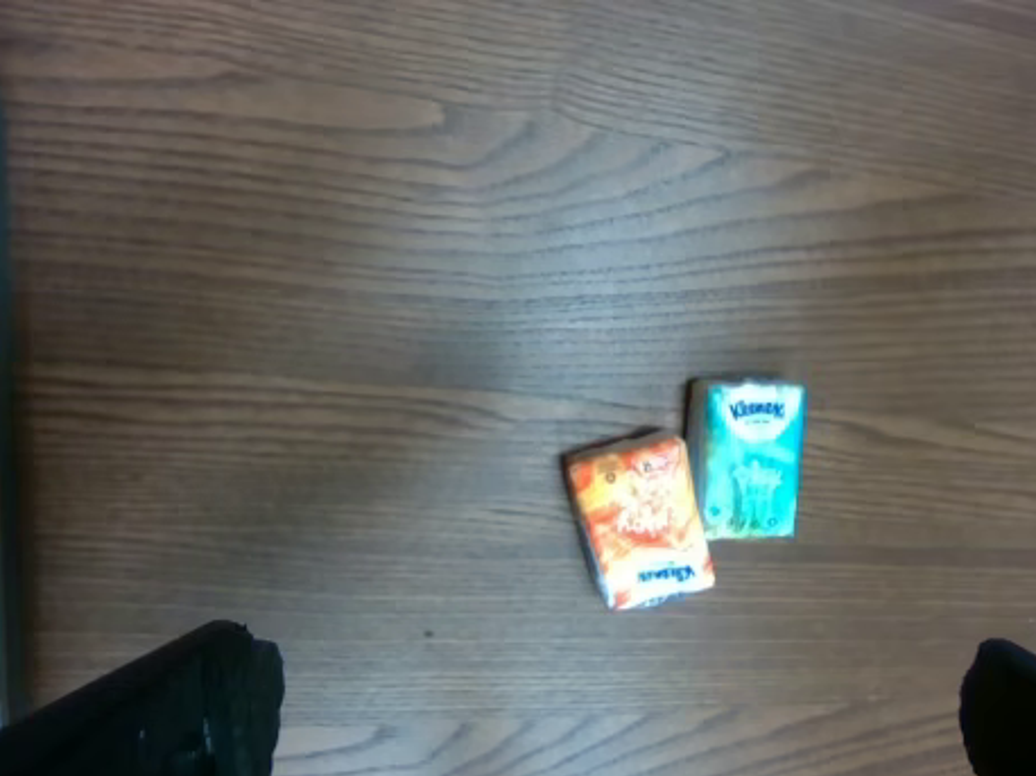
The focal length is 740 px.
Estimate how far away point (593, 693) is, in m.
0.37
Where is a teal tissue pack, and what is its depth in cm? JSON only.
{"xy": [745, 410], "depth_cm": 33.5}
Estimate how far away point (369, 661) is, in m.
0.34
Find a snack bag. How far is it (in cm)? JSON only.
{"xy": [629, 483], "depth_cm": 32.5}
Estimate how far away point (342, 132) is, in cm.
30.3
